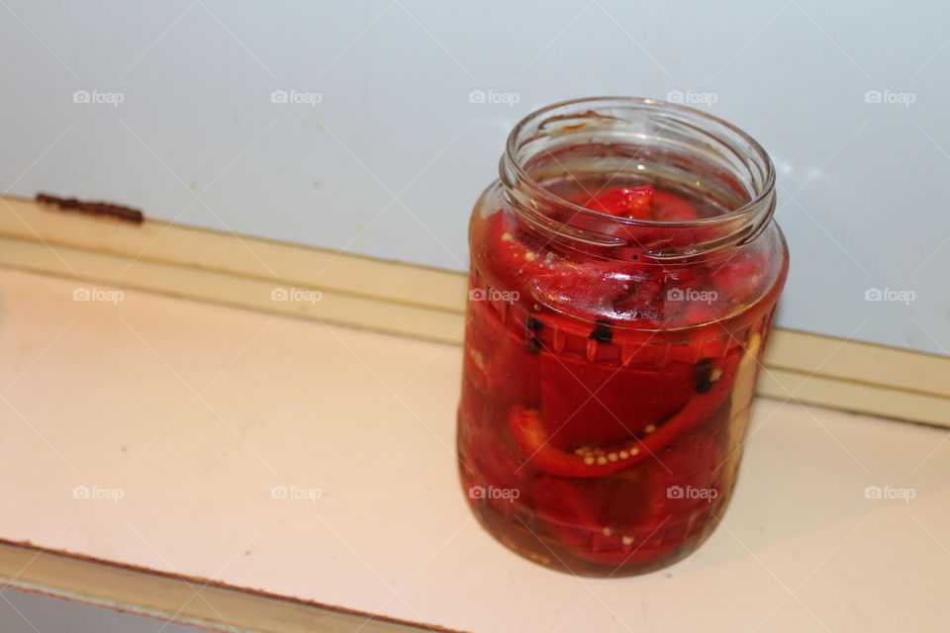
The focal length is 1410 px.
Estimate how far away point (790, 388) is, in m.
0.496
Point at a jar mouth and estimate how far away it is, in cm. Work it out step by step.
Position in the image: (657, 140)
Endpoints: (505, 152), (774, 182)
Span in the image = √((774 − 505)² + (182 − 152)²) = 271 px
Real span ≈ 8.4 cm
Distance = focal length × real span / span in the image = 1410 × 8.4 / 271 = 43.7 cm
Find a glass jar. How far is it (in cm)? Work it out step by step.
Position in the image: (617, 331)
Endpoints: (577, 573), (652, 102)
Span in the image = √((652 − 577)² + (573 − 102)²) = 477 px
Real span ≈ 14.1 cm
Distance = focal length × real span / span in the image = 1410 × 14.1 / 477 = 41.7 cm
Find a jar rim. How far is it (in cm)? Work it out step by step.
Position in the image: (666, 106)
Endpoints: (508, 139), (773, 181)
Span in the image = √((773 − 508)² + (181 − 139)²) = 268 px
Real span ≈ 7.8 cm
Distance = focal length × real span / span in the image = 1410 × 7.8 / 268 = 41.0 cm
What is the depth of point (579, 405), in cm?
40.6
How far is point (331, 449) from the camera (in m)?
0.474
